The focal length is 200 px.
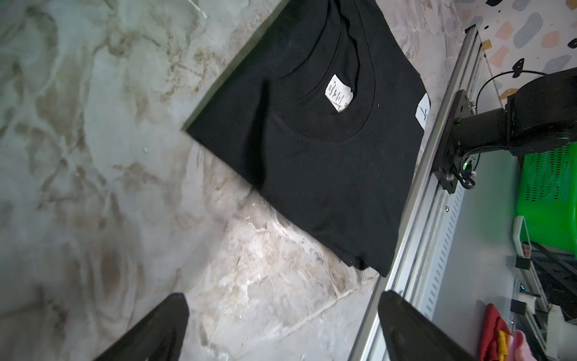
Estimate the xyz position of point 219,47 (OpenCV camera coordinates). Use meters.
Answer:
(-0.053, -0.104, 0.162)

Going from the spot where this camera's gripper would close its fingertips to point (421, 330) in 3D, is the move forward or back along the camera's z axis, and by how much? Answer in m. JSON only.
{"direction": "back", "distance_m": 0.026}

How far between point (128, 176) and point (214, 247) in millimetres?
71

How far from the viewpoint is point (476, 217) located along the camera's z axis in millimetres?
427

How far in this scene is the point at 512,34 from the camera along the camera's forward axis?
17.77 inches

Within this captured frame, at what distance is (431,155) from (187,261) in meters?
0.377

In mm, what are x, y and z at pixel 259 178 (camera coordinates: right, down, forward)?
(-21, -5, 166)

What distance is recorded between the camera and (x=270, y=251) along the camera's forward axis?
175 millimetres

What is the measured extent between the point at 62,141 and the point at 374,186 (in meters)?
0.263

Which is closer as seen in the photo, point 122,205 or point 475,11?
point 122,205

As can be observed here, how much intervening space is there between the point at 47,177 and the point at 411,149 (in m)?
0.359

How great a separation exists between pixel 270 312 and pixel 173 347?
0.341 ft

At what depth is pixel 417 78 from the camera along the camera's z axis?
0.978 feet

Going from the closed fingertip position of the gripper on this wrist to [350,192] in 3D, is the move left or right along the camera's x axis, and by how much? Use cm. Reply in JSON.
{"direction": "right", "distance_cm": 6.9}

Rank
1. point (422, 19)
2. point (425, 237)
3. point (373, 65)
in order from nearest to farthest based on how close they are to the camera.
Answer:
point (373, 65) < point (425, 237) < point (422, 19)

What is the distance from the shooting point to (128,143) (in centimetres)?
12.8

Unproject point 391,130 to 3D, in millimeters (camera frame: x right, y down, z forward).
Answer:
(137, -67, 262)

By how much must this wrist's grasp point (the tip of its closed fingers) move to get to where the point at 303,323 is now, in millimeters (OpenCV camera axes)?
(17, 70, 94)

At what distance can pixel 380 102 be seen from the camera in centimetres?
25.2

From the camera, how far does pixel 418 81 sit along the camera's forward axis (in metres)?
0.299

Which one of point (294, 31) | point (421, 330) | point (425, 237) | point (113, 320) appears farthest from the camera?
point (425, 237)

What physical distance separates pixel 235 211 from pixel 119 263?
76mm

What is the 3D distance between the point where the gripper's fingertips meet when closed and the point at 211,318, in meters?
0.085

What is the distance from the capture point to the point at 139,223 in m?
0.128

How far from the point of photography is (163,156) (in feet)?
0.451

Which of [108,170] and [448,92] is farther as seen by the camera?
[448,92]

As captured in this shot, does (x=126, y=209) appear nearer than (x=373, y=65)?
Yes
